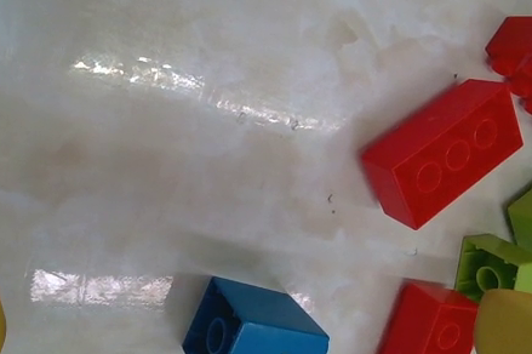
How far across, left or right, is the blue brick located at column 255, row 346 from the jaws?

0.5 centimetres to the right

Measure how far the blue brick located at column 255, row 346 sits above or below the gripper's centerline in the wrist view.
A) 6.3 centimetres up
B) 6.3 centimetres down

B

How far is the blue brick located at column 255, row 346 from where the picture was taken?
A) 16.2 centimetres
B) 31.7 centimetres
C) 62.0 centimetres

A

